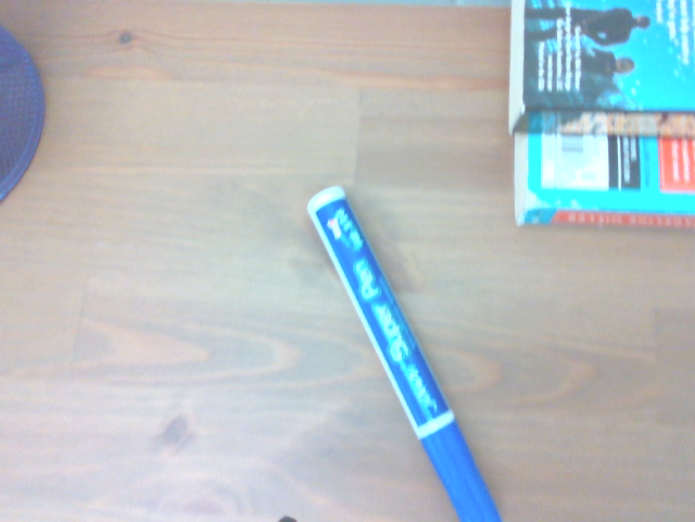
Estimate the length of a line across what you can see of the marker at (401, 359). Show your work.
Actual size ≈ 1.6 cm
Edges: (384, 368), (420, 351)
Size in pixels = √((420 − 384)² + (368 − 351)²) = 40 px
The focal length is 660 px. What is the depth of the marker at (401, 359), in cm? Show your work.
Distance from the camera = focal length × actual size ÷ size in pixels = 660 × 1.6 ÷ 40 = 26.4 cm
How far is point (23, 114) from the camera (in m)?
0.30
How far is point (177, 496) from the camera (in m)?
0.27
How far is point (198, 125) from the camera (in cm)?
30.7
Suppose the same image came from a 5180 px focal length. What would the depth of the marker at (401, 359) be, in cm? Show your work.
Distance from the camera = focal length × actual size ÷ size in pixels = 5180 × 1.6 ÷ 40 = 207.2 cm
